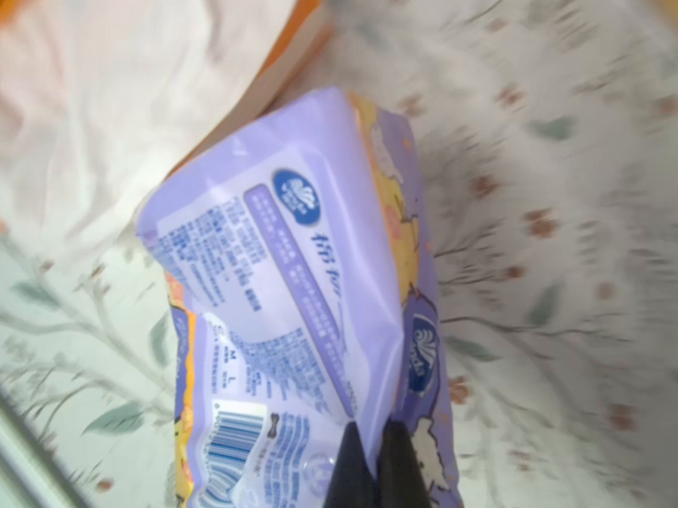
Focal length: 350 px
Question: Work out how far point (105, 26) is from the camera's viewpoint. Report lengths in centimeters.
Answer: 13.1

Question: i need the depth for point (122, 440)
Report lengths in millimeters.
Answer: 208

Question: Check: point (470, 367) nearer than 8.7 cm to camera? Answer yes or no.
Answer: no

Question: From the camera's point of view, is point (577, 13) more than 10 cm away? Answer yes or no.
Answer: yes

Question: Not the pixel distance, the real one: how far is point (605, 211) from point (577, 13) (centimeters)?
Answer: 10.5

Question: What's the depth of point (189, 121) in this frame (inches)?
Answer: 5.2

